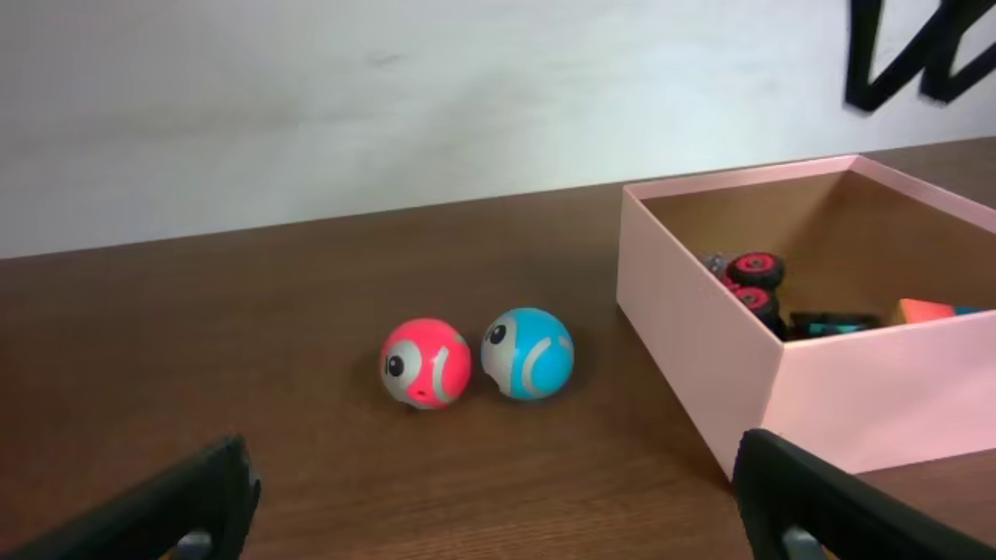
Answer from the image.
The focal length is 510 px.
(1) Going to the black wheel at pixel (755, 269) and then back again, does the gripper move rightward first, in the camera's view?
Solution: yes
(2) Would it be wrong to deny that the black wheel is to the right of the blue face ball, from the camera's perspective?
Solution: yes
